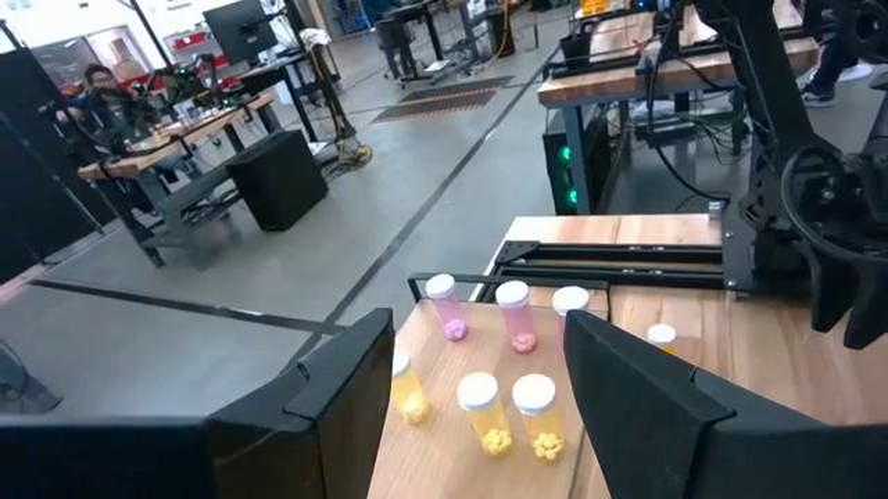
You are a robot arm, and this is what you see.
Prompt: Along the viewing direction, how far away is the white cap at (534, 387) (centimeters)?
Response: 28 cm

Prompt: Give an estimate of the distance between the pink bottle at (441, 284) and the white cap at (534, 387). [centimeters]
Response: 15 cm

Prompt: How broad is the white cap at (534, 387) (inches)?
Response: 1 in

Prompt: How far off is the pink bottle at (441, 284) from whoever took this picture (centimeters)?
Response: 40 cm

